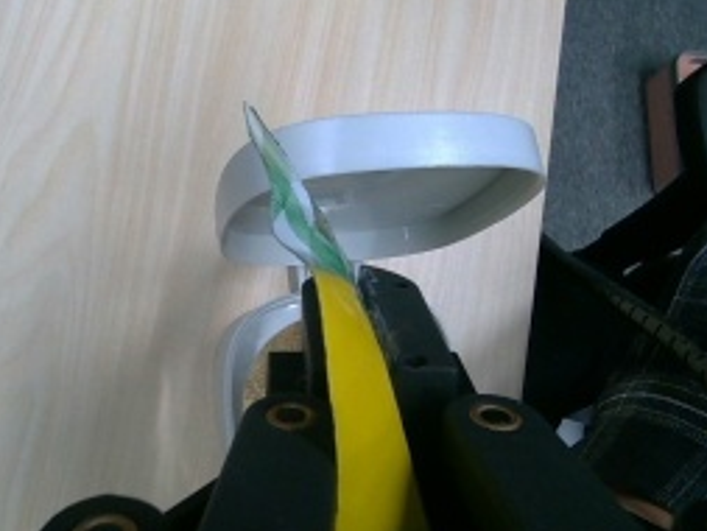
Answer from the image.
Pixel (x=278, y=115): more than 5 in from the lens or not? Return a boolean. true
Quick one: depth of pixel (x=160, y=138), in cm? about 28.3 cm
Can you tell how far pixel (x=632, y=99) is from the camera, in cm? about 120.3 cm
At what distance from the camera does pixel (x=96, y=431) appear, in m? about 0.254 m
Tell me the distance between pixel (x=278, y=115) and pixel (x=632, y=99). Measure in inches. about 42.9 in
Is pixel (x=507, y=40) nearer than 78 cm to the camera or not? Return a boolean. true
